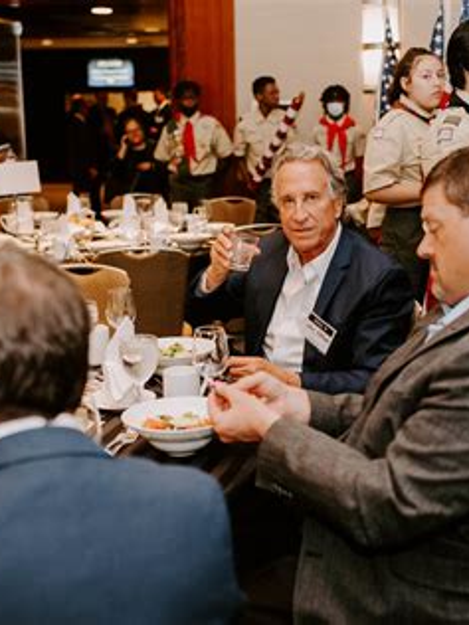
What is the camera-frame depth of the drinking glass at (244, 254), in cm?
296.7
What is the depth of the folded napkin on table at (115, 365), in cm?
240.8
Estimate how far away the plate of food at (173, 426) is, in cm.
214.8
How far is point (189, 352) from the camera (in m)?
2.77
